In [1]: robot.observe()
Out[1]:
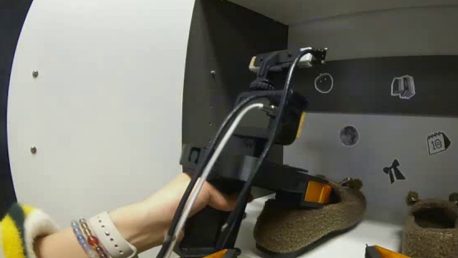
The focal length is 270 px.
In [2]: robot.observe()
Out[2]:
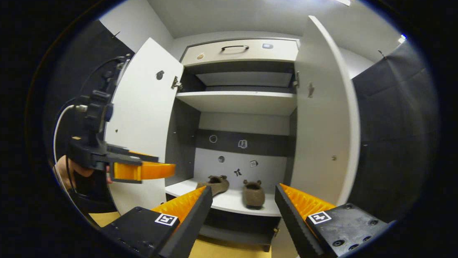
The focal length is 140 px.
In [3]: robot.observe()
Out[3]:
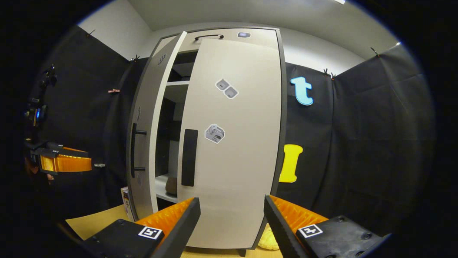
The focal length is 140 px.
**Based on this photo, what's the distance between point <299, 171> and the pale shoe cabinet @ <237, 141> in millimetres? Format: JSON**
{"value_mm": 916}

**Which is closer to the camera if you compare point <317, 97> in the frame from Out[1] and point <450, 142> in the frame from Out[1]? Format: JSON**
{"value": "point <450, 142> in the frame from Out[1]"}

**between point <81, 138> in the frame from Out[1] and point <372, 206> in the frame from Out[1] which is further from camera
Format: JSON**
{"value": "point <372, 206> in the frame from Out[1]"}

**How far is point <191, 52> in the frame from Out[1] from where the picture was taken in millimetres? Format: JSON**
{"value_mm": 421}

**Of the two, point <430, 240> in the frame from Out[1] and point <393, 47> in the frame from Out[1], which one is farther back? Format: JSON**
{"value": "point <393, 47> in the frame from Out[1]"}

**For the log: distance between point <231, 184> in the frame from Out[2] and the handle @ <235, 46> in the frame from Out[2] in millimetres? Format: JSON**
{"value_mm": 763}

